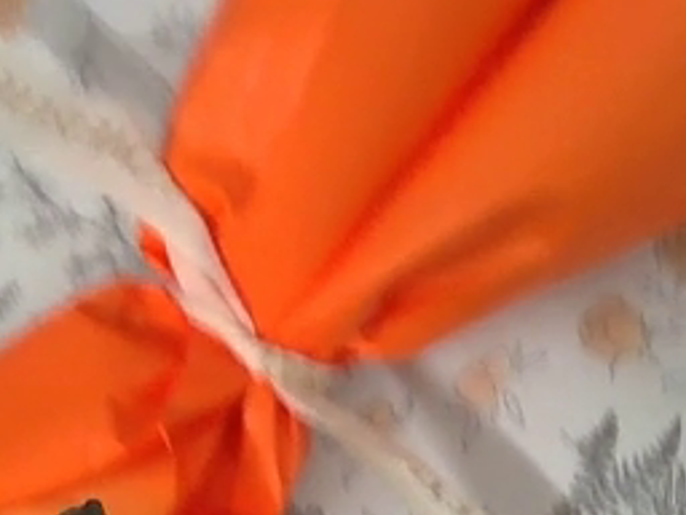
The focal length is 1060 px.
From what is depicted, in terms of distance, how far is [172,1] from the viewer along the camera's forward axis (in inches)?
14.05

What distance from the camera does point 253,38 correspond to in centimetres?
27.1

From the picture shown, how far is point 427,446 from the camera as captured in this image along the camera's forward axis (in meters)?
0.315

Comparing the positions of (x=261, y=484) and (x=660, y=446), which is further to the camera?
(x=660, y=446)

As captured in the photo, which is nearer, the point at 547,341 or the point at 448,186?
the point at 448,186

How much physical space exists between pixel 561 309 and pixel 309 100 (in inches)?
4.33

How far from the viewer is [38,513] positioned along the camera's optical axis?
247 millimetres

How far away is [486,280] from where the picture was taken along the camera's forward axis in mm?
268

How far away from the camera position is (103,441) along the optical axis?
25.3 centimetres

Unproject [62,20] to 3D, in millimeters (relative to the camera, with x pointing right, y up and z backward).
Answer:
(-93, 77, -359)

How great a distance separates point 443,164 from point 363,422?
2.95 inches

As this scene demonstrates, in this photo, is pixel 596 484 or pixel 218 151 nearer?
pixel 218 151

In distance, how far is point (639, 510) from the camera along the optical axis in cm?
30.4

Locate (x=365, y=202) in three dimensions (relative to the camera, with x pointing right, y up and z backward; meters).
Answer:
(0.005, 0.013, -0.264)

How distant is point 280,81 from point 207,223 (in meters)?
0.040

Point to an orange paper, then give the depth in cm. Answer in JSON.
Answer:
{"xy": [585, 36], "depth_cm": 25.1}

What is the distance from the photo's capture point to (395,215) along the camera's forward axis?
26.1 cm

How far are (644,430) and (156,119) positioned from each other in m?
0.181
